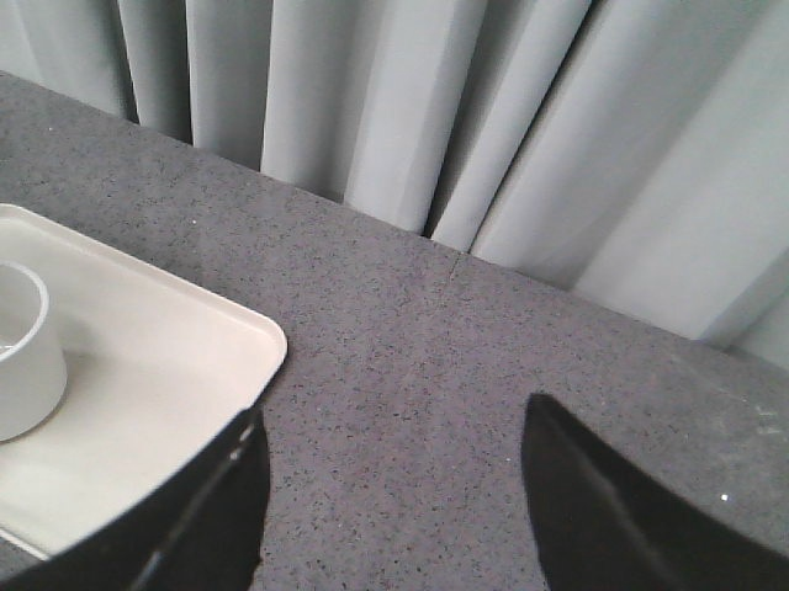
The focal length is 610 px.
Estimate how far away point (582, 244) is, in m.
0.612
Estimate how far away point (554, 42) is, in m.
0.459
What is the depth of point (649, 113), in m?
0.500
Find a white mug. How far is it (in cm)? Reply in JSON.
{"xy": [31, 353], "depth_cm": 36.6}
